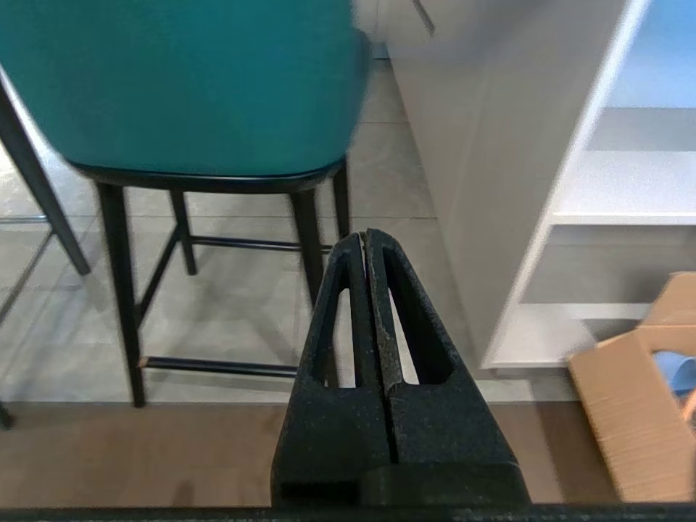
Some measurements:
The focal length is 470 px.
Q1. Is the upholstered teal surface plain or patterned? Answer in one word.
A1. Plain

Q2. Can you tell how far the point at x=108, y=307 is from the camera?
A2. About 1.099 m

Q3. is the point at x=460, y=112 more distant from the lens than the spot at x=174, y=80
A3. Yes

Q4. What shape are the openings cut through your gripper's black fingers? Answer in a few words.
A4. Long, narrow and tapering

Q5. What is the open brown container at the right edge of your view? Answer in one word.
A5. Box

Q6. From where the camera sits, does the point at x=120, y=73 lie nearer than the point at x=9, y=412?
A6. Yes

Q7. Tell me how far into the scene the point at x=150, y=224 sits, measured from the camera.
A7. About 1.330 m

